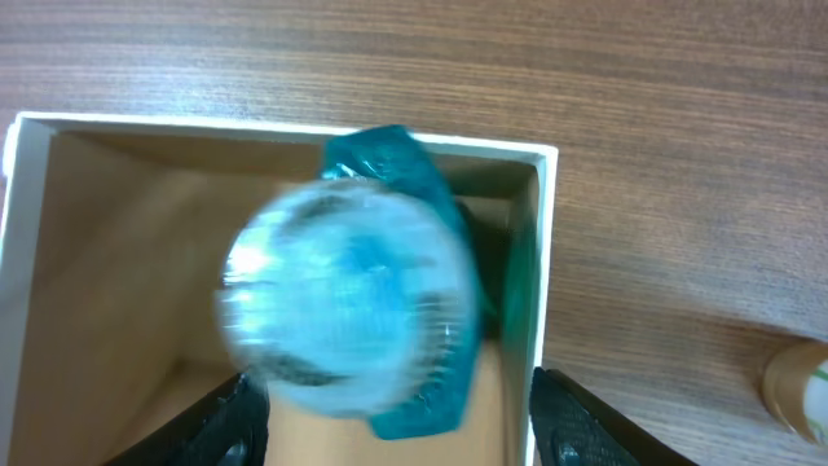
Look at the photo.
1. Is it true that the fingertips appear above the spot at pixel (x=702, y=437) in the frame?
yes
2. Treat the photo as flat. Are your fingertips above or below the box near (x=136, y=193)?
below
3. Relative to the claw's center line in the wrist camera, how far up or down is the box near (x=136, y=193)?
0.6 cm up
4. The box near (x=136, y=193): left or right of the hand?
left
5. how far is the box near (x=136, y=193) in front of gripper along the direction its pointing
11.4 cm
